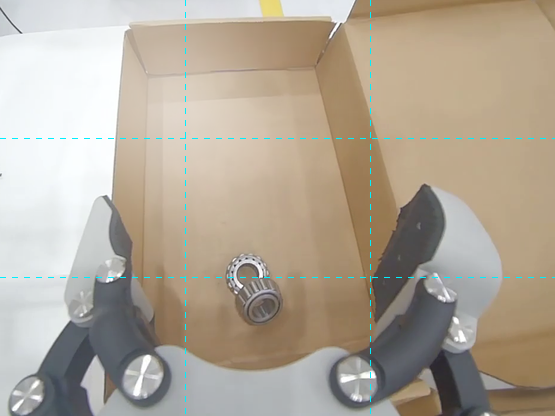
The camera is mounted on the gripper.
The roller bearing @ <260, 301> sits 22.2 centimeters from the camera.
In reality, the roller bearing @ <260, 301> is 3.6 centimeters wide.
